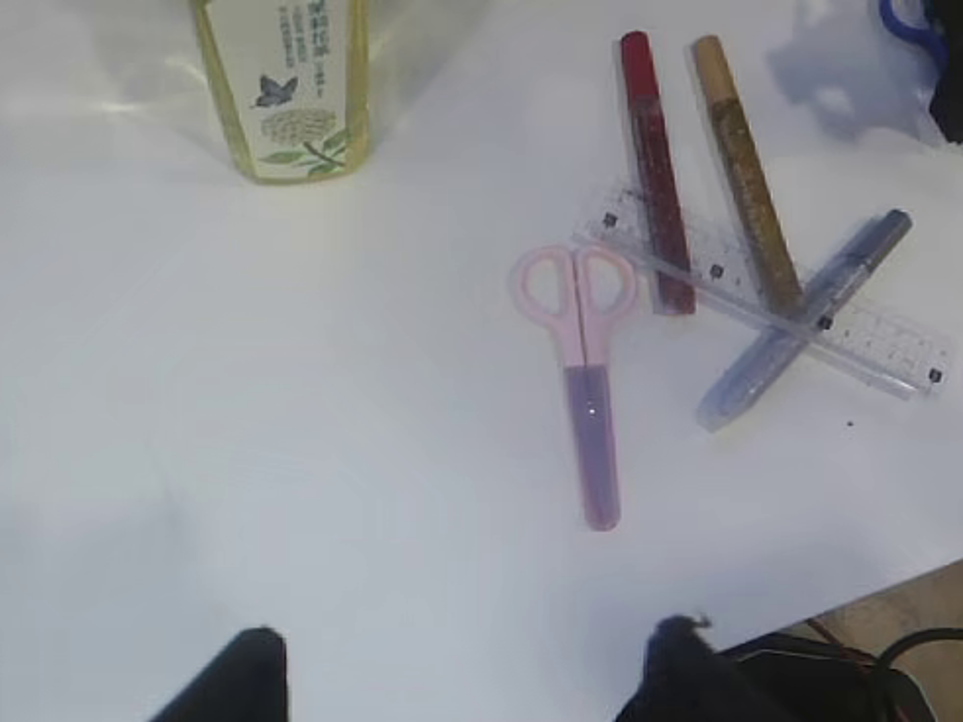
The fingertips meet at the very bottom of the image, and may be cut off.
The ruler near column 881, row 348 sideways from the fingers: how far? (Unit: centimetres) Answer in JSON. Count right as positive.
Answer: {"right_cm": 17.9}
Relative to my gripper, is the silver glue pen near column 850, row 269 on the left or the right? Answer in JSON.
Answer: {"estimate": "right"}
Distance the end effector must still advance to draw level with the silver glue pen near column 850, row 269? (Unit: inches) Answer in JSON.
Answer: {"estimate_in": 12.3}
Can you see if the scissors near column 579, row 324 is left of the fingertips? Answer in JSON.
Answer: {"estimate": false}
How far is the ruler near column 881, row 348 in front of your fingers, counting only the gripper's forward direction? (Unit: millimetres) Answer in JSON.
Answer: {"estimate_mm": 299}
